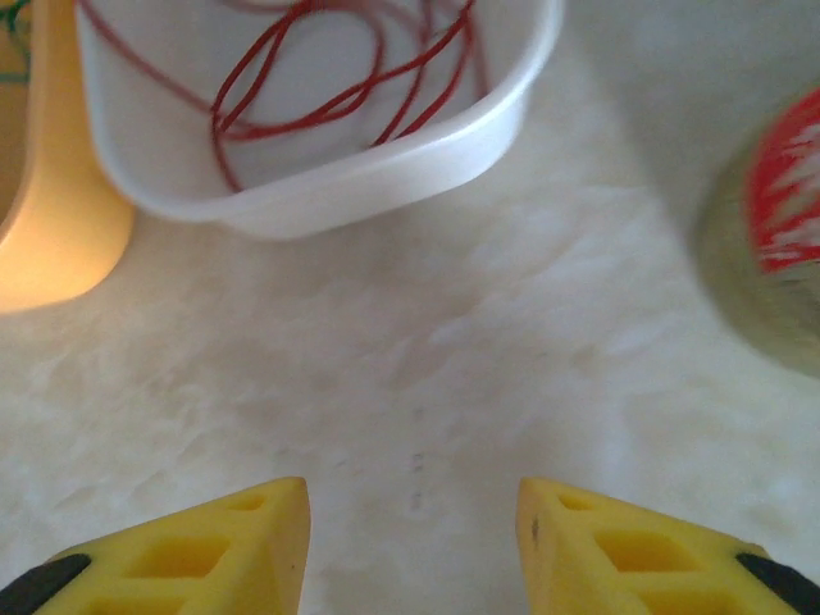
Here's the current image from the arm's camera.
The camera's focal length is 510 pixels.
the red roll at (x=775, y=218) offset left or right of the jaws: right 10.8 cm
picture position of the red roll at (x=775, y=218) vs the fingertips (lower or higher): higher
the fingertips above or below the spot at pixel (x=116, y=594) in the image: above
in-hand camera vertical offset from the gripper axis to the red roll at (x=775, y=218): up 3.3 cm
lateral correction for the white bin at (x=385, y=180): left 0.9 cm
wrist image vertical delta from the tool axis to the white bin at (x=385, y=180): up 3.9 cm
